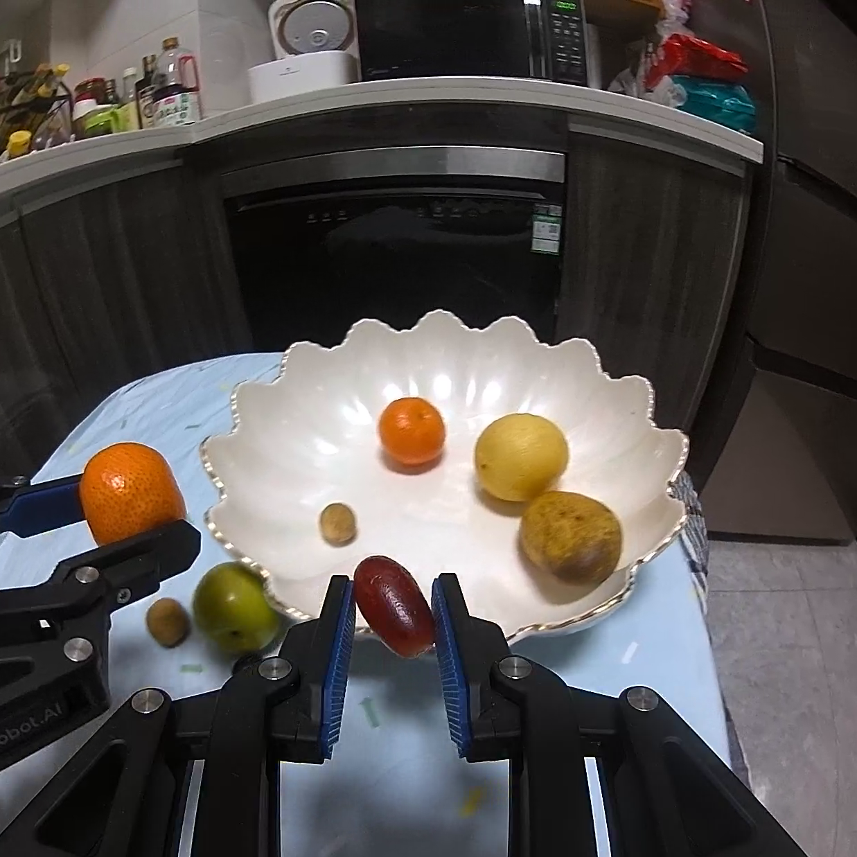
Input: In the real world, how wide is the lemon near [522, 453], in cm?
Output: 5.7
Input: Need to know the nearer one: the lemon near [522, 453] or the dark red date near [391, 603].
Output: dark red date
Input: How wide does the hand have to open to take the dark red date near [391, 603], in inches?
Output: 0.7
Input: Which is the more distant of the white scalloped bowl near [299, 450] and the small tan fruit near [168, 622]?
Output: white scalloped bowl
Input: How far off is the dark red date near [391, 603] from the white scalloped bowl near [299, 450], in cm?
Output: 20.5
